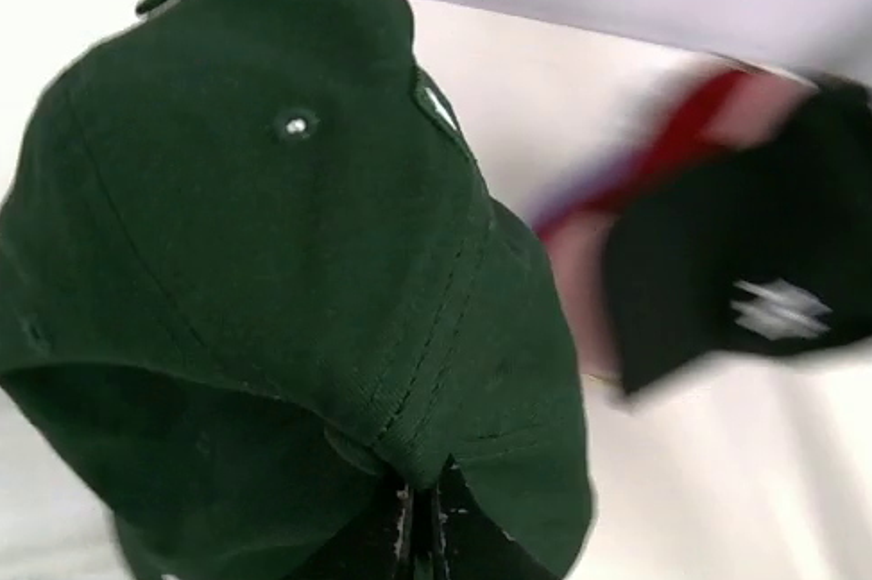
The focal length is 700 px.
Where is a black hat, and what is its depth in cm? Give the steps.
Location: (801, 244)
Endpoints: (702, 163), (813, 349)
Apparent size = √((813 - 702)² + (349 - 163)²) = 217 px
Actual size ≈ 13.0 cm
Depth = focal length · actual size / apparent size = 700 · 13.0 / 217 = 41.9 cm
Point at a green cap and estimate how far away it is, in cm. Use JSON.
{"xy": [271, 303], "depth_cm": 11.6}
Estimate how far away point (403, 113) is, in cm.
13.6
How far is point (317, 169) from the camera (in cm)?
12.7
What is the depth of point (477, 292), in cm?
13.0
